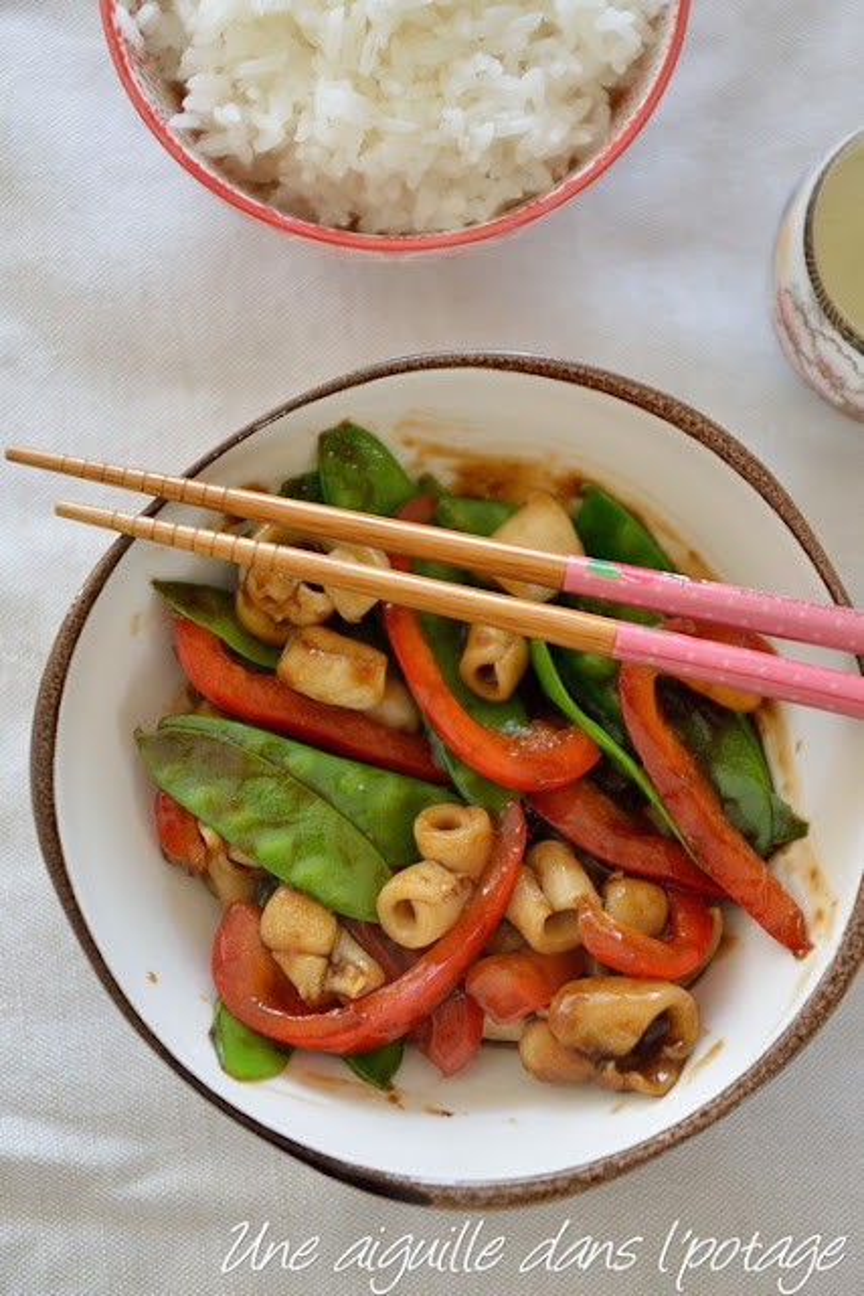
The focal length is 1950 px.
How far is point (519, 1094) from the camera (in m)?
0.466
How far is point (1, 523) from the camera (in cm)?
52.5
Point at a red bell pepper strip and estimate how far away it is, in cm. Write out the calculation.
Location: (383, 1003)
Endpoints: (237, 1015), (508, 898)
Apparent size = √((508 - 237)² + (1015 - 898)²) = 295 px
Physical size ≈ 7.0 cm
Distance = focal length · physical size / apparent size = 1950 · 7.0 / 295 = 46.3 cm
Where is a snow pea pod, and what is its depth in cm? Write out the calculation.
Location: (334, 782)
Endpoints: (166, 715), (413, 821)
Apparent size = √((413 - 166)² + (821 - 715)²) = 269 px
Physical size ≈ 6.4 cm
Distance = focal length · physical size / apparent size = 1950 · 6.4 / 269 = 46.4 cm
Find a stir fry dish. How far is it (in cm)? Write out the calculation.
Location: (458, 806)
Endpoints: (160, 594), (804, 952)
Apparent size = √((804 - 160)² + (952 - 594)²) = 737 px
Physical size ≈ 17.6 cm
Distance = focal length · physical size / apparent size = 1950 · 17.6 / 737 = 46.6 cm
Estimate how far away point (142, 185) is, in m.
0.529
